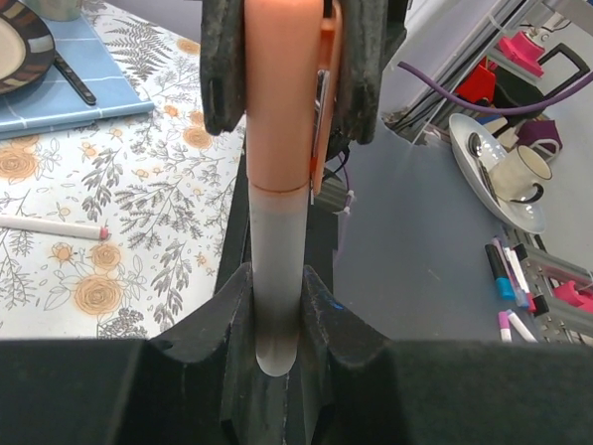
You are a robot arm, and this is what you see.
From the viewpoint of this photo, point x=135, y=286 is 0.373 meters away.
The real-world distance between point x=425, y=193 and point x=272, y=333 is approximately 0.652 meters.
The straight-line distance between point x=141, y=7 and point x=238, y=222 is 0.457 meters.
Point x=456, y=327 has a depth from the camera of 0.552 meters.
